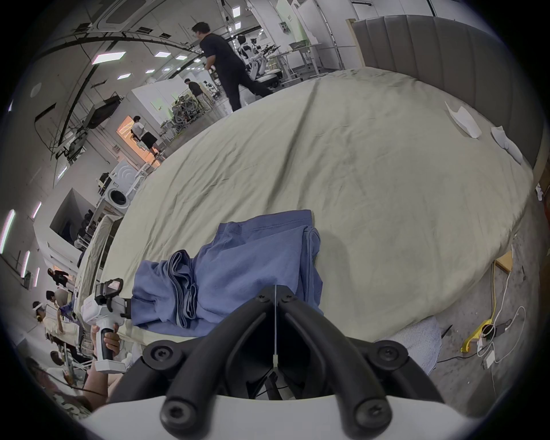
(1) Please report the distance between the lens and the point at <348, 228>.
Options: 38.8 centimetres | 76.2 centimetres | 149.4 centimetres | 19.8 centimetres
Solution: 19.8 centimetres
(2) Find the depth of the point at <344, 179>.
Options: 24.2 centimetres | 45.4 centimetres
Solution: 24.2 centimetres
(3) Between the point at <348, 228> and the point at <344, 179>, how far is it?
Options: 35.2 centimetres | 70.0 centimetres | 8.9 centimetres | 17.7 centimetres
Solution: 8.9 centimetres
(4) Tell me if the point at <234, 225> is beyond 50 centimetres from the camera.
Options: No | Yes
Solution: No
